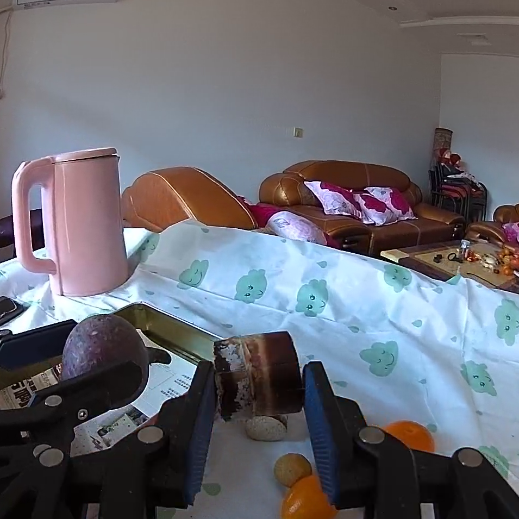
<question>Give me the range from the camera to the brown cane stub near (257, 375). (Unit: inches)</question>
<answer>4.4 inches.</answer>
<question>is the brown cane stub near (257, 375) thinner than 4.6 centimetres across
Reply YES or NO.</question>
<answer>YES</answer>
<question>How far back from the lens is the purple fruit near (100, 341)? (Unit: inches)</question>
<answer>It's about 5.7 inches away.</answer>
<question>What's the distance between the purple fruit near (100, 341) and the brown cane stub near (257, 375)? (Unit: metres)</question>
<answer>roughly 0.082 metres</answer>
